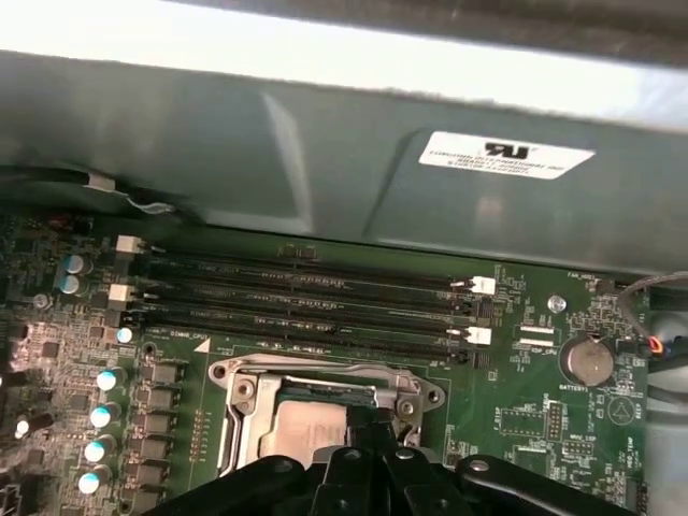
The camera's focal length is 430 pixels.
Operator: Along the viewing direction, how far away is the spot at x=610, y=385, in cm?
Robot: Depth: 18.9cm.
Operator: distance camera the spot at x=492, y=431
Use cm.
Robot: Depth: 18.5cm.
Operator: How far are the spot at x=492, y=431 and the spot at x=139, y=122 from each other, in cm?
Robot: It comes to 17.8cm.
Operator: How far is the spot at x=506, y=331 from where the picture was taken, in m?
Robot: The depth is 0.190m.
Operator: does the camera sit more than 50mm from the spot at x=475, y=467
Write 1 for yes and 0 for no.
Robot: 1
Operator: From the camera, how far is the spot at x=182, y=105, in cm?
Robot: 8.5cm.
